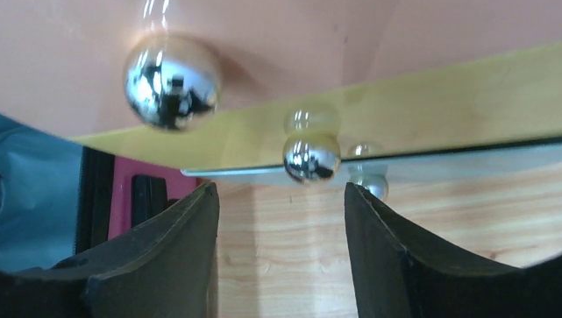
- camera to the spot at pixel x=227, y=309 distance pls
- 31.3 cm
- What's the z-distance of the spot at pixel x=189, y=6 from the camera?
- 7.8 cm
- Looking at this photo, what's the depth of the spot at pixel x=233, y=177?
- 21.9 cm
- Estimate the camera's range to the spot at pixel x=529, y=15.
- 7.6 cm
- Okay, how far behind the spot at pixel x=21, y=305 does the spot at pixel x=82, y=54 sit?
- 5.3 cm
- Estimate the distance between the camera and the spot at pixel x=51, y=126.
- 14.9 cm
